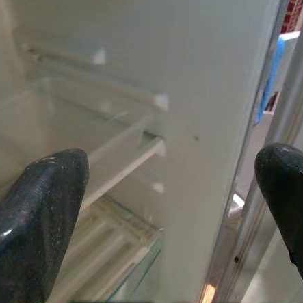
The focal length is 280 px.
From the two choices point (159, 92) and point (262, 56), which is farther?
point (159, 92)

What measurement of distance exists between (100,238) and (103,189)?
16.1 centimetres

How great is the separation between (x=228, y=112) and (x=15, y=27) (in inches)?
11.73

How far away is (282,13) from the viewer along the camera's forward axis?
7.18 inches

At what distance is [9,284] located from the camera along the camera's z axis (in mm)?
57

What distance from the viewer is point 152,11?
233mm

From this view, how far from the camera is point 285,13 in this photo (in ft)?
0.601

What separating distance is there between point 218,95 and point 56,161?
0.194 m

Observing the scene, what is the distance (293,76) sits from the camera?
200mm

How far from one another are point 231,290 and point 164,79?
1.051 feet

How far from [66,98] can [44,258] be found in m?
0.327

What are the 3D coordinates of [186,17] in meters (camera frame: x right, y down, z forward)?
(0.028, -0.108, 0.220)

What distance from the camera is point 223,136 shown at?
266 millimetres

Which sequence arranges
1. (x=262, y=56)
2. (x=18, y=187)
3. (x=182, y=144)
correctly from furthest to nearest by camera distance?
(x=182, y=144) → (x=262, y=56) → (x=18, y=187)

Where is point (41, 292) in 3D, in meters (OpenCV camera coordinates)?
(-0.027, 0.035, 0.069)

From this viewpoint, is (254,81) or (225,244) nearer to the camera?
(254,81)

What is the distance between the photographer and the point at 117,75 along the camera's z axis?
0.980 ft

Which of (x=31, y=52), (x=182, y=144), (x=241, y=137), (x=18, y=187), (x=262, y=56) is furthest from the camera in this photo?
(x=31, y=52)

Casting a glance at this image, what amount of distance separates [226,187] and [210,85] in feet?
0.385

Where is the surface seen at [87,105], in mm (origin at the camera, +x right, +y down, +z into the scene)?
(-82, -58, 353)

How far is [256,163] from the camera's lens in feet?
0.335

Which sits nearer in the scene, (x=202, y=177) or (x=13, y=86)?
(x=202, y=177)

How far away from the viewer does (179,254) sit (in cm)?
42.9
